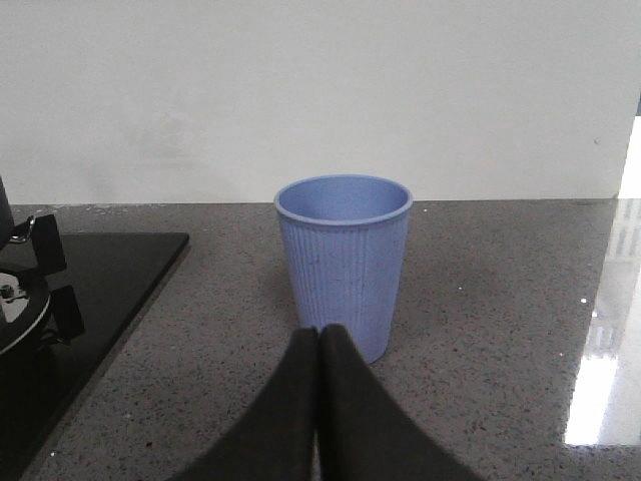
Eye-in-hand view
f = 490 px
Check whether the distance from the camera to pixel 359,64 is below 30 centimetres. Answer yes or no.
No
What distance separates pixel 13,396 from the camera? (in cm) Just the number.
28.7
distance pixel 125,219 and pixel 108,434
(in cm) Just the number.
31.2
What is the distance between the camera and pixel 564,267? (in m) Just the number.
0.418
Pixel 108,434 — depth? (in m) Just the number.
0.267
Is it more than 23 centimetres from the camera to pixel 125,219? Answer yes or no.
Yes
